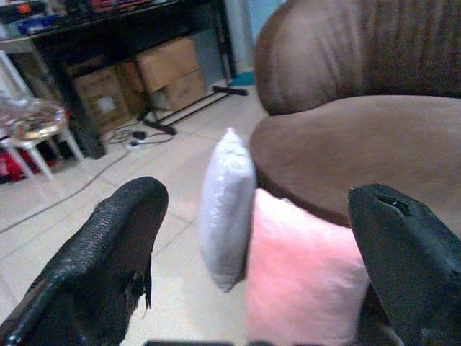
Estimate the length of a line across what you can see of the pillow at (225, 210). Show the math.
True size ≈ 44.9 cm
Opposite edges: (217, 284), (235, 133)
Apparent size = √((235 − 217)² + (284 − 133)²) = 152 px
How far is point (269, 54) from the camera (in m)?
0.845
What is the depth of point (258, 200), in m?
0.662
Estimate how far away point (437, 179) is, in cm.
52.0
